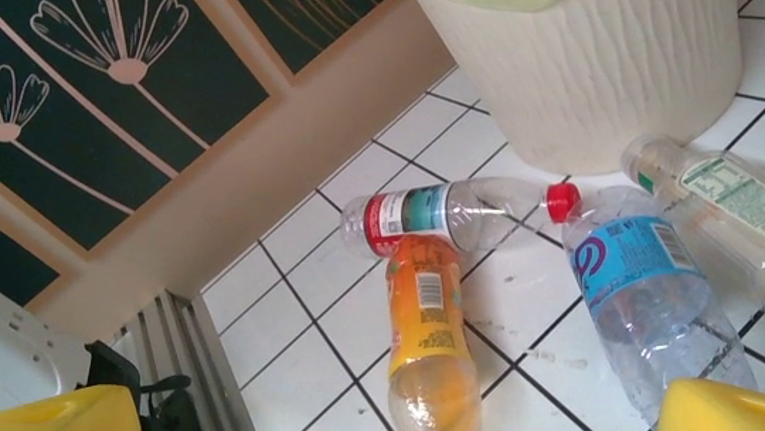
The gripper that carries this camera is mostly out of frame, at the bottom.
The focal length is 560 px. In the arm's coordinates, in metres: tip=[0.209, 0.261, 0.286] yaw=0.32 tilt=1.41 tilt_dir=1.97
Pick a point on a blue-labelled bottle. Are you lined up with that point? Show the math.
Blue-labelled bottle: pixel (663, 328)
Going straight down, the gripper lands: below the image
Offset right in the image: about 0.055 m
Offset up in the image: about 0.149 m
Image right, in the arm's axes = (cos(yaw), sin(yaw)) = (cos(0.32), sin(0.32)) = (0.949, 0.315)
Image up, in the arm's axes = (-sin(yaw), cos(yaw)) = (-0.315, 0.949)
Move = offset right * image right + offset up * image up = 0.055 * (0.949, 0.315) + 0.149 * (-0.315, 0.949) = (0.005, 0.159) m
New position = tip + move = (0.209, 0.261) + (0.005, 0.159) = (0.214, 0.420) m
Length of the move = sqrt(0.005^2 + 0.159^2) = 0.159 m
Lined up (within 0.02 m)? 0.159 >= 0.02, so no
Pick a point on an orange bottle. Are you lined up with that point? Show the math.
Orange bottle: pixel (434, 387)
Going straight down, the gripper lands: below the image
Offset right in the image: about -0.088 m
Offset up in the image: about 0.168 m
Image right, in the arm's axes = (cos(yaw), sin(yaw)) = (cos(0.32), sin(0.32)) = (0.949, 0.315)
Image up, in the arm's axes = (-sin(yaw), cos(yaw)) = (-0.315, 0.949)
Move = offset right * image right + offset up * image up = -0.088 * (0.949, 0.315) + 0.168 * (-0.315, 0.949) = (-0.136, 0.132) m
New position = tip + move = (0.209, 0.261) + (-0.136, 0.132) = (0.073, 0.393) m
Length of the move = sqrt((-0.136)^2 + 0.132^2) = 0.190 m
Lined up (within 0.02 m)? 0.190 >= 0.02, so no
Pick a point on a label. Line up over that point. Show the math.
Label: pixel (629, 250)
Going straight down, the gripper lands: below the image
Offset right in the image: about 0.057 m
Offset up in the image: about 0.198 m
Image right, in the arm's axes = (cos(yaw), sin(yaw)) = (cos(0.32), sin(0.32)) = (0.949, 0.315)
Image up, in the arm's axes = (-sin(yaw), cos(yaw)) = (-0.315, 0.949)
Move = offset right * image right + offset up * image up = 0.057 * (0.949, 0.315) + 0.198 * (-0.315, 0.949) = (-0.008, 0.206) m
New position = tip + move = (0.209, 0.261) + (-0.008, 0.206) = (0.201, 0.467) m
Length of the move = sqrt((-0.008)^2 + 0.206^2) = 0.206 m
Already lined up (within 0.02 m)? 0.206 >= 0.02, so no
